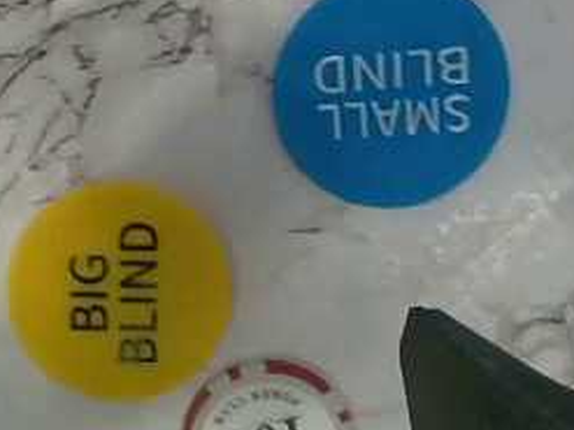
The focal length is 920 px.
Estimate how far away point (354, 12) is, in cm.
19.2
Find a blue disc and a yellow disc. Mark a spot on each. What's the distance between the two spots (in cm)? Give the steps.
Blue disc: pixel (391, 87), depth ≈ 19.4 cm
Yellow disc: pixel (119, 289), depth ≈ 20.5 cm
Offset in the image plane ≈ 7.3 cm
Depth offset = 20.5 - 19.4 = 1.1 cm
Distance = √(offset in the image plane² + depth offset²) = √(7.3² + 1.1²) = 7.4 cm
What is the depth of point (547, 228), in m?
0.20
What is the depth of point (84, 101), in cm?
20.1
